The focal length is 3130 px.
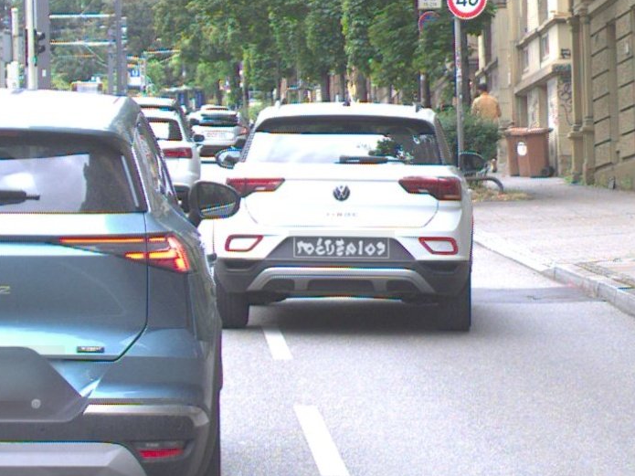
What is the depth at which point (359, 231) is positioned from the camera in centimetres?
2035

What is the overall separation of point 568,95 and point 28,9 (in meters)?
14.5

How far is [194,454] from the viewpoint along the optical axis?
9667mm

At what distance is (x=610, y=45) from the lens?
55074mm

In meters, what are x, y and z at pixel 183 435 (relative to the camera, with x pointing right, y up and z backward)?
(-0.42, -0.61, -9.77)

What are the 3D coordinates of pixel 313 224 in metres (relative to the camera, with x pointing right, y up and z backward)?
(-0.02, 0.09, -20.37)

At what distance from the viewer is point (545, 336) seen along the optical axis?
21.2 m

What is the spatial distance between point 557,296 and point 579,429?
1051cm

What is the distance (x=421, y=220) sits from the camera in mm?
20346

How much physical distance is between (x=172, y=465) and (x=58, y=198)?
896mm

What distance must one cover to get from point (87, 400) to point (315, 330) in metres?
11.9

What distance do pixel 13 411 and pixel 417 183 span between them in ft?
35.7

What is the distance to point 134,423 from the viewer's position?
31.7 ft

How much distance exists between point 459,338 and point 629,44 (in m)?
31.9

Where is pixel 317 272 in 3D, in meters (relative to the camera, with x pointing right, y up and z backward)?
(0.00, -0.22, -20.29)

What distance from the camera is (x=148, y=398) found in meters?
9.68

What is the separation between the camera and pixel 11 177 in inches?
383

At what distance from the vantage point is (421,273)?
20320 mm
